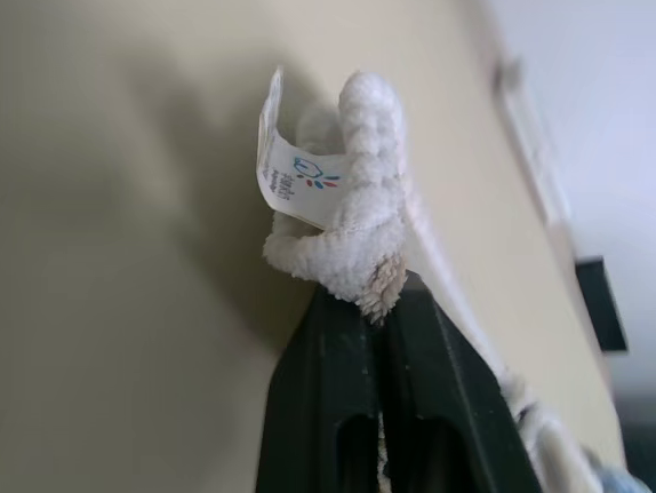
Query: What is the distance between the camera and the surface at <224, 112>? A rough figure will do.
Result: 11 centimetres
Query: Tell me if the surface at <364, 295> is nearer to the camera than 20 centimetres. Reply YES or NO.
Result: YES
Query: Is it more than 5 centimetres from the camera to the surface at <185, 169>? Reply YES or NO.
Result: YES
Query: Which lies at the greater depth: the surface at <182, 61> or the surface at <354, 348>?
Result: the surface at <182, 61>
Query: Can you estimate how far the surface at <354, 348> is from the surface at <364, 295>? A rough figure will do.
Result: 1 centimetre
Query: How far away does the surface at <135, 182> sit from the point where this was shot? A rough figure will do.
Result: 9 centimetres
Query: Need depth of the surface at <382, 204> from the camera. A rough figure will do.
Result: 8 centimetres
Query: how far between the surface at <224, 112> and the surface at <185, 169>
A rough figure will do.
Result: 2 centimetres
